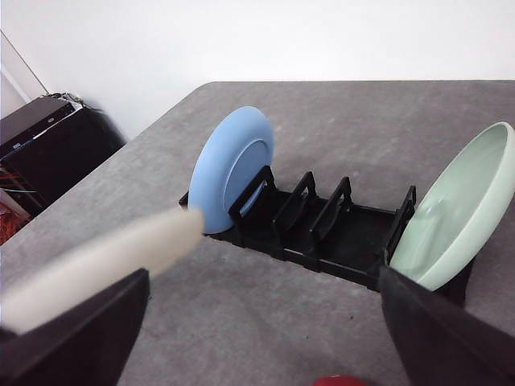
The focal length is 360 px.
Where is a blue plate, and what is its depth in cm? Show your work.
Position in the image: (238, 148)
Edge pixels: (202, 211), (262, 114)
Size in the image = √((262 − 202)² + (211 − 114)²) = 114 px
Actual size ≈ 15.9 cm
Depth = focal length × actual size / size in the image = 360 × 15.9 / 114 = 50.2 cm
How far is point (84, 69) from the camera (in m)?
1.511
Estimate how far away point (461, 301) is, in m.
0.367
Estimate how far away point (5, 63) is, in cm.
191.9
